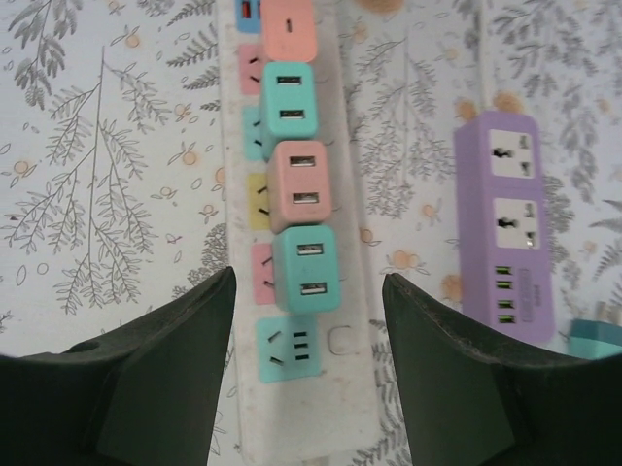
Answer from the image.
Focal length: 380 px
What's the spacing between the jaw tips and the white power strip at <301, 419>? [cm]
10.1 cm
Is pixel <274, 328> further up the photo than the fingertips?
no
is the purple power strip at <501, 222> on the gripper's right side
yes
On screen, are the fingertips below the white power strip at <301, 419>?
no
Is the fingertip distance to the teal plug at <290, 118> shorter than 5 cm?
no
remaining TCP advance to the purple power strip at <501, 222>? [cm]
8.9 cm
